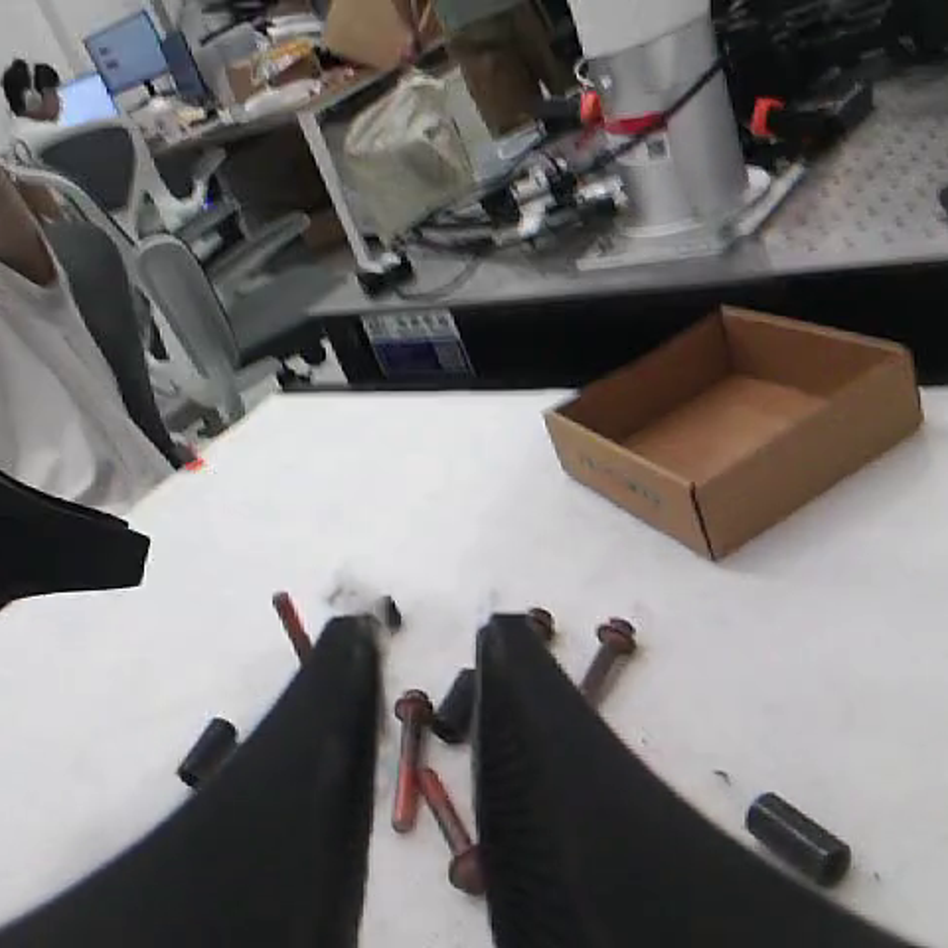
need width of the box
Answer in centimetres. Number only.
16.9
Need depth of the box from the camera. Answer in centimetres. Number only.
61.2
